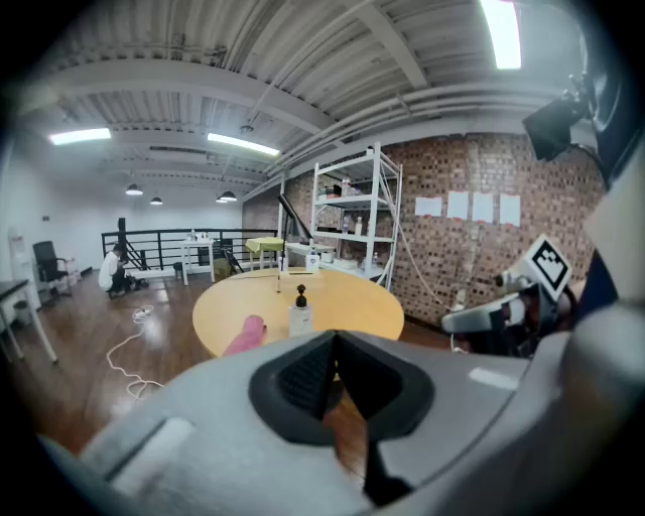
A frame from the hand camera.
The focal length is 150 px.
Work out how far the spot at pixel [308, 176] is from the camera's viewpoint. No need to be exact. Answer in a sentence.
The scene depth at the spot at pixel [308, 176] is 10 feet.
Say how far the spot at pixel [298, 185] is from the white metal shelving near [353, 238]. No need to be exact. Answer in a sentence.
The 3D distance between the spot at pixel [298, 185] and the white metal shelving near [353, 238] comes to 8 feet.
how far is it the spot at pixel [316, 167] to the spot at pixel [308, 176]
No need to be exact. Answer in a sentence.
From the spot at pixel [316, 167] to the spot at pixel [308, 176] it is 4 feet.
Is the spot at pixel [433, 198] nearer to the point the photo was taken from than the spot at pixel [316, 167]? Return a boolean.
true
